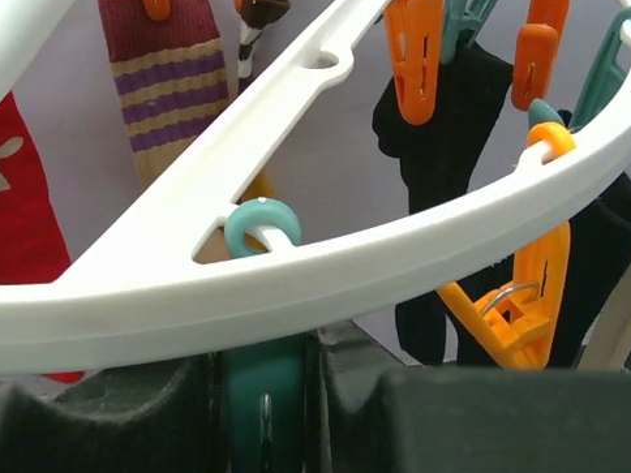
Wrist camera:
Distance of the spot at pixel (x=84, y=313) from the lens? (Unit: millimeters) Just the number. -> 75
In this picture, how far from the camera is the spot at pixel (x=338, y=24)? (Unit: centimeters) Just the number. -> 14.4
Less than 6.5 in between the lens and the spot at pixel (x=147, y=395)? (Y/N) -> Y
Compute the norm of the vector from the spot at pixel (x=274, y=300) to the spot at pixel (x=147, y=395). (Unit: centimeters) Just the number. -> 2.1
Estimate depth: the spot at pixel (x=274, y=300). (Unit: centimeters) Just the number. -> 8.2
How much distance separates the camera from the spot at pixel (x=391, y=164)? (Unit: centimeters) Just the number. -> 46.6
